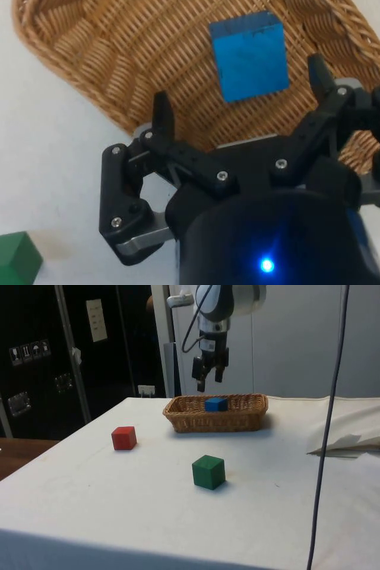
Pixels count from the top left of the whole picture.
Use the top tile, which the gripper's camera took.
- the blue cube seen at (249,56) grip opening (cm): 4.9
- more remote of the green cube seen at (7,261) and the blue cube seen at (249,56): green cube
